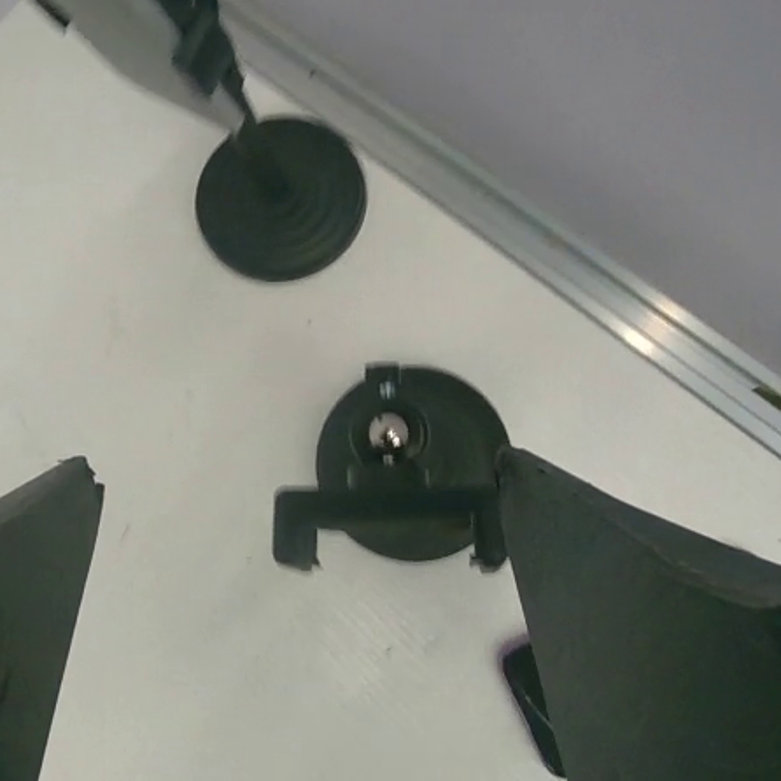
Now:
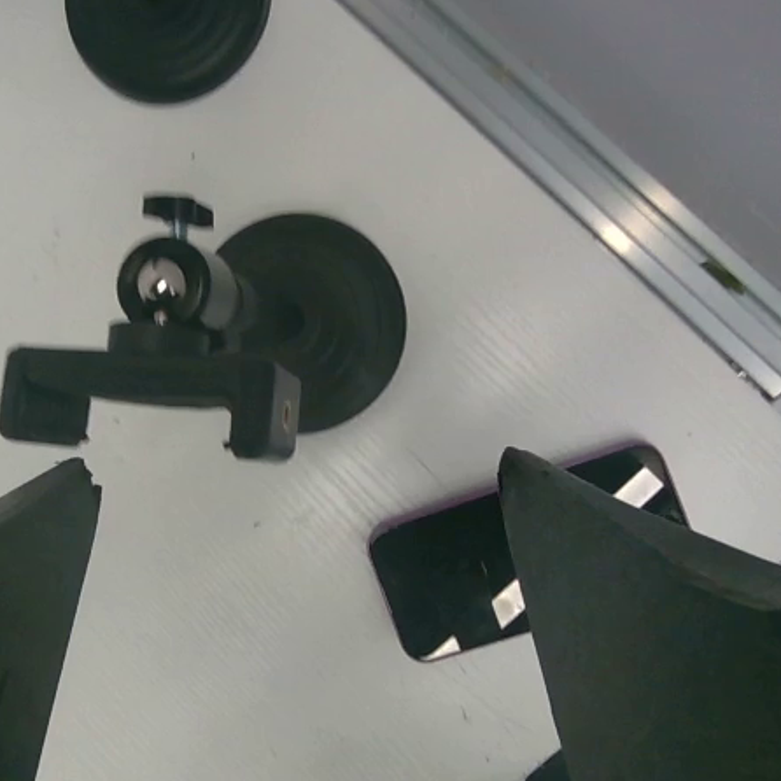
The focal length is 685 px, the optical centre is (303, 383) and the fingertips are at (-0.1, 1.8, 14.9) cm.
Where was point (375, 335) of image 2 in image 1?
[486, 466]
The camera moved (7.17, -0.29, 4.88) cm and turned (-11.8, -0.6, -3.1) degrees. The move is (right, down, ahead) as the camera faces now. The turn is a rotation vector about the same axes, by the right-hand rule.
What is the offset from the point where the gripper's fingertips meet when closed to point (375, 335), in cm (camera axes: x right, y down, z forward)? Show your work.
Same point in image 1: (486, 466)
Lens distortion: small
With the camera's turn undone = (486, 466) rotated by (11.8, 0.6, 3.1) degrees = (492, 334)
Parallax in x = 492 − 375 = 117 px
Pixels from centre = 492 − 303 = 189 px
Depth = (focal length × move right − pixels from centre × move ahead) ÷ parallax = (685 × 7.17 − 189 × 4.88) ÷ 117 = (4911.45 − 922.32) ÷ 117 = 3989.13 ÷ 117 = 34.1 cm
Right of the camera = (x − centre x) × depth ÷ focal length = (375 − 303) × 34.1 ÷ 685 = 3.6 cm
Down from the camera = (y − centre y) × depth ÷ focal length = (335 − 383) × 34.1 ÷ 685 = -2.4 cm
Offset = (right, down, depth) − fingertips = (3.6, -2.4, 34.1) − (-0.1, 1.8, 14.9) = (3.7, -4.2, 19.2) cm
Would the fingertips close on that exact spot? no
